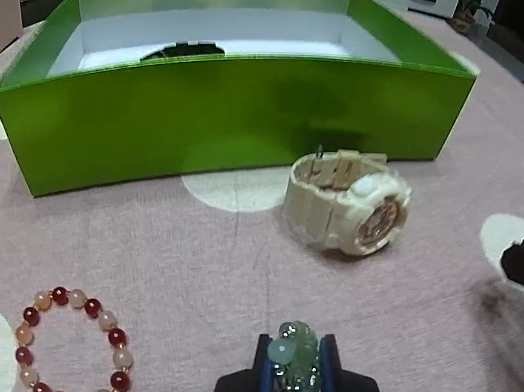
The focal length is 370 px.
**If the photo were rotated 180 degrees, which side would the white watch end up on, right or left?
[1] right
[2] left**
[2]

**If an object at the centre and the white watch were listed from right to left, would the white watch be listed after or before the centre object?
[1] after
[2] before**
[2]

